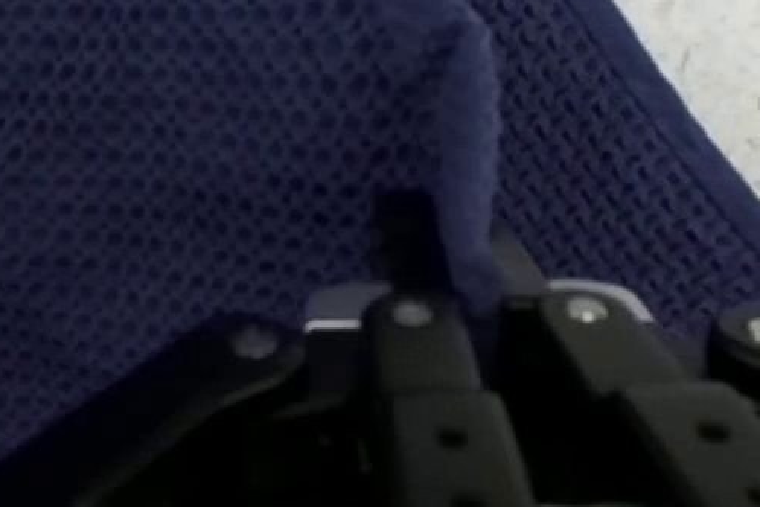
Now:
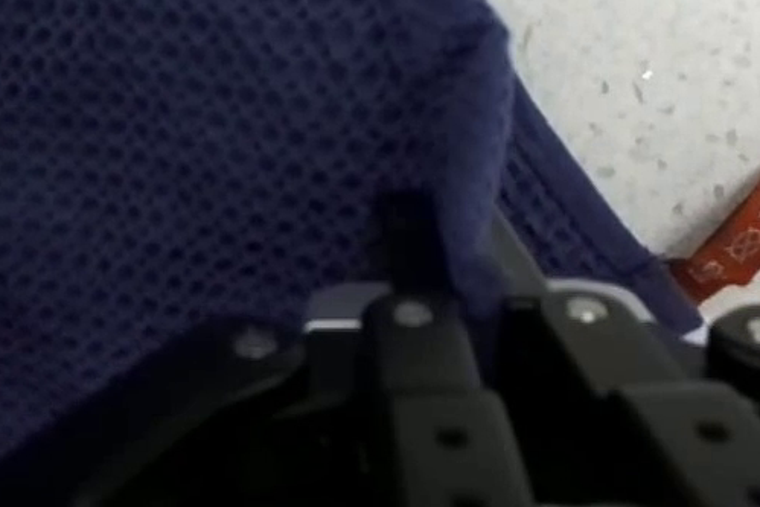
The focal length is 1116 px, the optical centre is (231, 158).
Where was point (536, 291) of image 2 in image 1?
on the gripper
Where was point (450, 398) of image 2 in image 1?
on the gripper
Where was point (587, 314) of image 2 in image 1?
on the gripper
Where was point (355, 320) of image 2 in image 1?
on the gripper
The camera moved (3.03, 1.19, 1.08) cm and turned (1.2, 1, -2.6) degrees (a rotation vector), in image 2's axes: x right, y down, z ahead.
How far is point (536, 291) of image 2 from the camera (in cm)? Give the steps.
In image 1: it moves with the camera, so can't triangulate
Estimated depth ≈ 13.4 cm
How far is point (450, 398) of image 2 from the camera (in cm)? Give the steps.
In image 1: it moves with the camera, so can't triangulate
Estimated depth ≈ 10.5 cm
